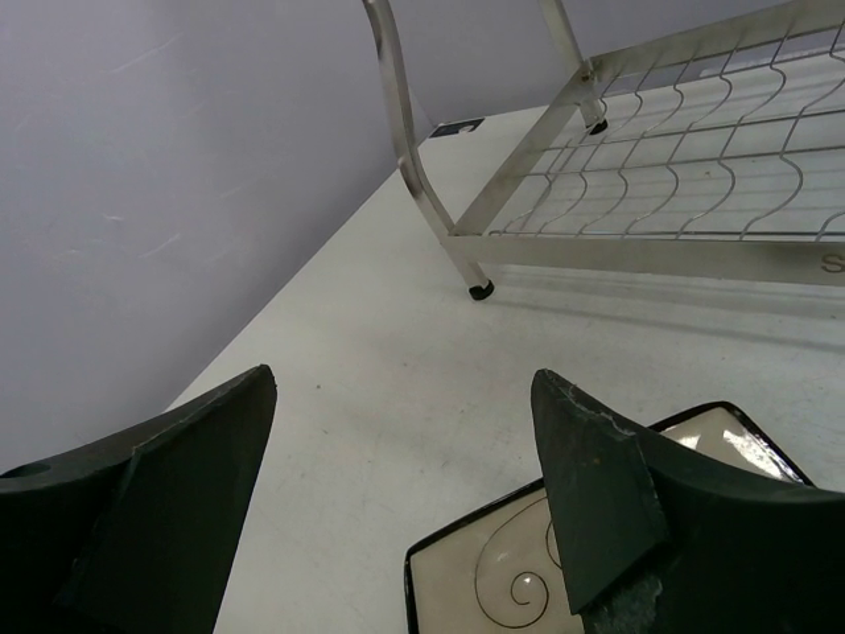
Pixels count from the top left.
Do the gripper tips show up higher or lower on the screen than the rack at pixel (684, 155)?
lower
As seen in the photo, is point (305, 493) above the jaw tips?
no
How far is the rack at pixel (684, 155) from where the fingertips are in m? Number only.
0.447
